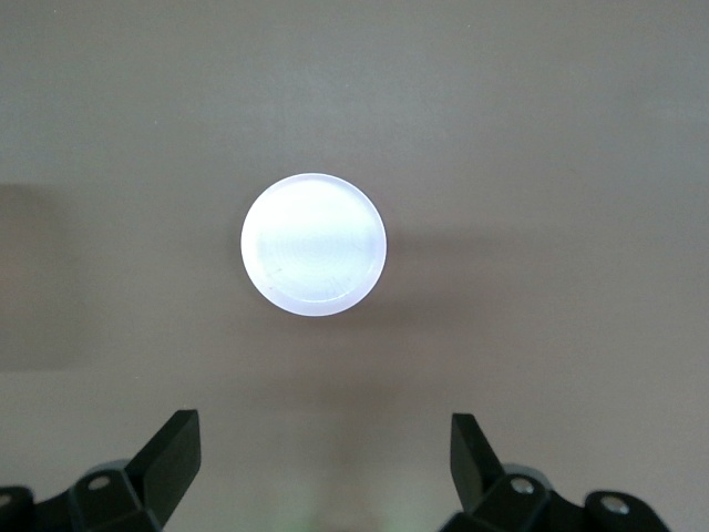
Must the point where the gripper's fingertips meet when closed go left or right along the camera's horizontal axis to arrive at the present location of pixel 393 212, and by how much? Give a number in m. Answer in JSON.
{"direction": "right", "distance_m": 0.058}

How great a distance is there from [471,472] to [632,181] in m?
0.561

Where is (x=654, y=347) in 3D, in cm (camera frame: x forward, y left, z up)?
(59.9, -41.9, -11.2)

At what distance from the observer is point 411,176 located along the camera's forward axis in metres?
0.545

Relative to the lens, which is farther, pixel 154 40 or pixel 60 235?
pixel 60 235

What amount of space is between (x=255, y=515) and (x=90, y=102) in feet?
2.052

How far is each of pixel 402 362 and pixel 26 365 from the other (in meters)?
0.530

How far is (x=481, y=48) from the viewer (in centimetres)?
51.2

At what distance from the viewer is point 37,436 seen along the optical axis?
623 millimetres

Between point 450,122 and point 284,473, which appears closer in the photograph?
point 450,122

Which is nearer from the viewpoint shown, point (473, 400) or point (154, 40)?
point (154, 40)

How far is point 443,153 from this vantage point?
21.23 inches

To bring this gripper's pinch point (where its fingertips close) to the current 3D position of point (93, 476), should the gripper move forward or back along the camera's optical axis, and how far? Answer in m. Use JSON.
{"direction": "back", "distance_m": 0.050}

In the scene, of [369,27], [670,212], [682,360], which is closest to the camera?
[369,27]

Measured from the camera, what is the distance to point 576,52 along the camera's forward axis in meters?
0.513

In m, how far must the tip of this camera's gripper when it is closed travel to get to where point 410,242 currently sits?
0.419

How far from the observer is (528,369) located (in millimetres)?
605

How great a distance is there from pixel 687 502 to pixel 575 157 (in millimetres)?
560

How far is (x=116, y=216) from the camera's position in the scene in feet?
1.816

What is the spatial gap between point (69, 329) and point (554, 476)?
28.93 inches

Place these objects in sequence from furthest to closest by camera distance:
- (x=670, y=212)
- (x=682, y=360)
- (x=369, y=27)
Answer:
(x=682, y=360), (x=670, y=212), (x=369, y=27)

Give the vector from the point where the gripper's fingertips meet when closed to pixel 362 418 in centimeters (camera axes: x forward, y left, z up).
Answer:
(45.7, -1.9, -15.9)

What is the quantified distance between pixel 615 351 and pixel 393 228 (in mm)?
361

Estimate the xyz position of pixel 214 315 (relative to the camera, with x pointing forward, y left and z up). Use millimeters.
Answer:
(585, 195, -65)

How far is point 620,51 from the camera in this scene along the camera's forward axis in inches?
20.20

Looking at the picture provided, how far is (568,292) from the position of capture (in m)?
0.581

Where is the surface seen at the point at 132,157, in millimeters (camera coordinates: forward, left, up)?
(537, 284, 139)
